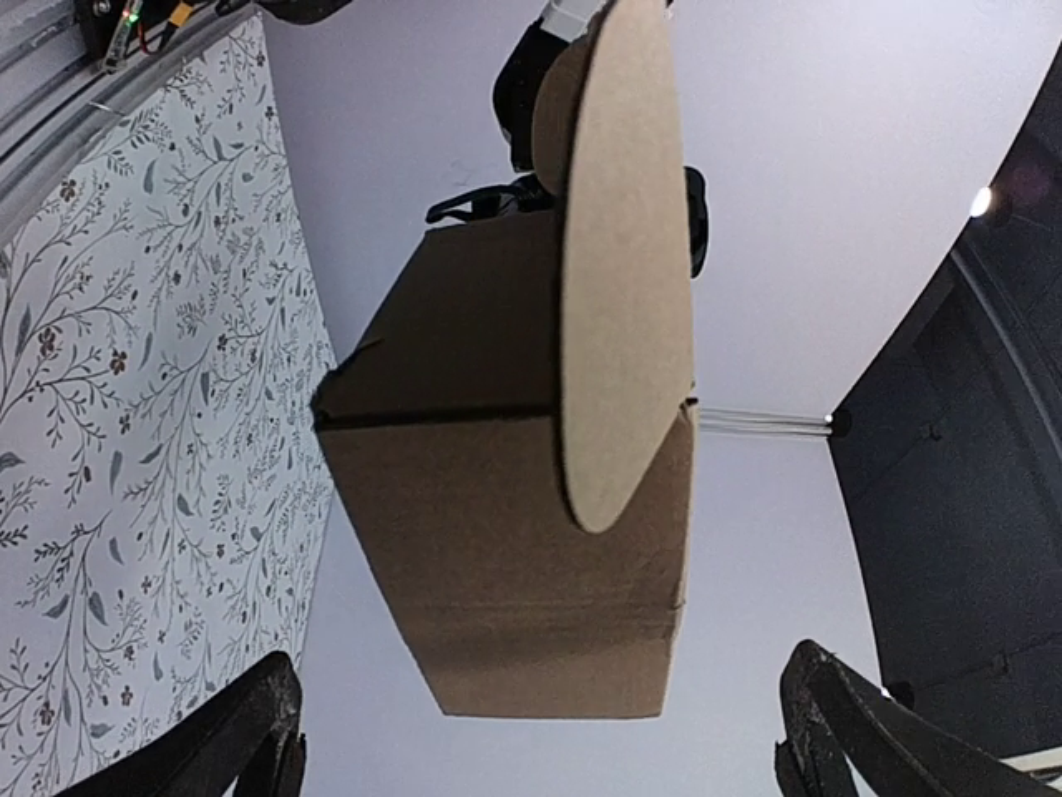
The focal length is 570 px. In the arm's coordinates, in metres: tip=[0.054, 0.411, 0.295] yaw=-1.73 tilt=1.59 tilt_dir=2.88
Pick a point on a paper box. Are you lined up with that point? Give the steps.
Paper box: at (506, 422)
Where the gripper would land if lowered straight down: left of the image
Offset right in the image ≈ 0.047 m
Offset up in the image ≈ -0.015 m
Image right, in the arm's axes = (cos(yaw), sin(yaw)) = (cos(-1.73), sin(-1.73)) = (-0.159, -0.987)
Image up, in the arm's axes = (-sin(yaw), cos(yaw)) = (0.987, -0.159)
Move = offset right * image right + offset up * image up = 0.047 * (-0.159, -0.987) + (-0.015) * (0.987, -0.159) = (-0.022, -0.044) m
Goal = tip + move = (0.054, 0.411) + (-0.022, -0.044) = (0.032, 0.367) m
Length of the move = sqrt((-0.022)^2 + (-0.044)^2) = 0.049 m
Lined up (within 0.02 m)? 0.049 >= 0.02, so no
